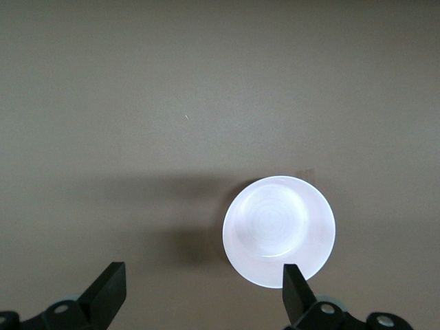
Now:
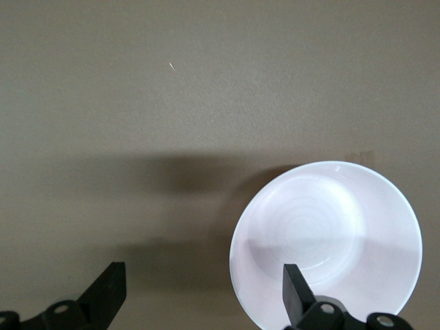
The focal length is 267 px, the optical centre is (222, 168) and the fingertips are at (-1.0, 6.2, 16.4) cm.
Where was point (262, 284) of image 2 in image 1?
[244, 254]
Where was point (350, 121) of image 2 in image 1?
[299, 150]
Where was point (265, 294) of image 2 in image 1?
[248, 262]
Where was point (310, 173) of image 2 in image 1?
[272, 183]
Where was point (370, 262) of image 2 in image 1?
[311, 238]
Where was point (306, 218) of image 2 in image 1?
[272, 211]
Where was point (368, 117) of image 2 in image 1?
[310, 147]
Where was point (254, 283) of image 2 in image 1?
[239, 253]
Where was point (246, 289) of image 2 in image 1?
[236, 259]
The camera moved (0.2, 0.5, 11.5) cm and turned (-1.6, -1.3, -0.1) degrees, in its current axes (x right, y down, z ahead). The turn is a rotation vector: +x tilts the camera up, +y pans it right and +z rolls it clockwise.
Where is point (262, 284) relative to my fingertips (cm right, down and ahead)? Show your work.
Same point in image 1: (244, 254)
Lens distortion: small
Corrected for the turn = (244, 254) rotated by (1.6, 1.3, 0.1) degrees = (250, 246)
Parallax in y = 246 - 284 = -38 px
Pixels from centre = 246 - 168 = 78 px
Depth = (focal length * move down - pixels from centre * move ahead) / parallax = (267 * 0.5 - 78 * 11.5) / (-38) = (133.5 - 897) / (-38) = -763.5 / (-38) = 20.1 cm
Right of the camera = (x - centre x) * depth / focal length = (262 - 222) * 20.1 / 267 = 3.0 cm
Down from the camera = (y - centre y) * depth / focal length = (284 - 168) * 20.1 / 267 = 8.7 cm
Offset = (right, down, depth) - fingertips = (3.0, 8.7, 20.1) - (-1.0, 6.2, 16.4) = (4.0, 2.5, 3.7) cm
Would closing now pinch that exact spot? no
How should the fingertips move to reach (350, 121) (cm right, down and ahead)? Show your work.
Same point in image 1: (299, 150)
Lens distortion: small
Corrected for the turn = (299, 150) rotated by (1.6, 1.3, 0.1) degrees = (306, 142)
Parallax in x = 306 - 350 = -44 px
Pixels from centre = 306 - 222 = 84 px
Depth = (focal length * move right - pixels from centre * move ahead) / parallax = (267 * 0.2 - 84 * 11.5) / (-44) = (53.4 - 966) / (-44) = -912.6 / (-44) = 20.7 cm
Right of the camera = (x - centre x) * depth / focal length = (350 - 222) * 20.7 / 267 = 9.9 cm
Down from the camera = (y - centre y) * depth / focal length = (121 - 168) * 20.7 / 267 = -3.6 cm
Offset = (right, down, depth) - fingertips = (9.9, -3.6, 20.7) - (-1.0, 6.2, 16.4) = (10.9, -9.8, 4.3) cm
Would closing now pinch that exact spot? no
